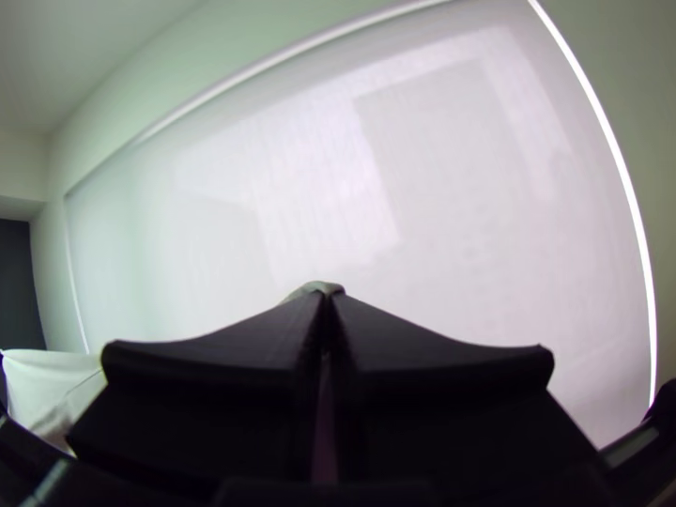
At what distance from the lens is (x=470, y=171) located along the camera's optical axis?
0.615m

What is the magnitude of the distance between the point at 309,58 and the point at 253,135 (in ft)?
0.798

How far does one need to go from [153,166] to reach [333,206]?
58.6 centimetres

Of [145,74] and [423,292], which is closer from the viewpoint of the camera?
[423,292]

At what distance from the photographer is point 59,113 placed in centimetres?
101.4

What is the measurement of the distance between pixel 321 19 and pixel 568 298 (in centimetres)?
90.5

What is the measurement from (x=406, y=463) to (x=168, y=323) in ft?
3.141

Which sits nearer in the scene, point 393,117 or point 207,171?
point 393,117

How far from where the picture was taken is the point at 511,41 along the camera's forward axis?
561mm

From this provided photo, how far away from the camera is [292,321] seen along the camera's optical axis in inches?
2.78

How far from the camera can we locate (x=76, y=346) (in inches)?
39.61

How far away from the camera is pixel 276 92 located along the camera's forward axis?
720mm

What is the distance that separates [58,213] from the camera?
102.6cm

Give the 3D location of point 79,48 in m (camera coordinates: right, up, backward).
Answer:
(-1.071, 0.803, -0.792)

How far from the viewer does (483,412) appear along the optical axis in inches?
1.56

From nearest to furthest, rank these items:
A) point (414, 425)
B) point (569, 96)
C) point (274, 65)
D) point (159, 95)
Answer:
point (414, 425) → point (569, 96) → point (274, 65) → point (159, 95)

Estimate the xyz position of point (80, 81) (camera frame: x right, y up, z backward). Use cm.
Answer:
(-114.0, 71.7, -92.2)

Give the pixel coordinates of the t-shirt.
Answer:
[314,288]
